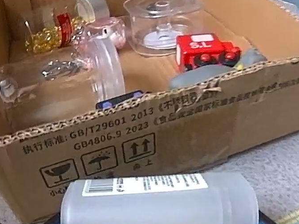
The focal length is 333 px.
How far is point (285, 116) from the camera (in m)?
0.233
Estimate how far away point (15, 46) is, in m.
0.333
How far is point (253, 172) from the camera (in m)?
0.238
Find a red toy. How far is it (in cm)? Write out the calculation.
Pixel: (206, 52)
Edges: (176, 54), (239, 48)
Span in pixels = sqrt((239 - 176)^2 + (54 - 48)^2) = 63 px
Real span ≈ 5.4 cm
Depth = focal length * real span / span in pixels = 333 * 5.4 / 63 = 28.5 cm
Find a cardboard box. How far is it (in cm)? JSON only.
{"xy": [211, 123], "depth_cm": 20.2}
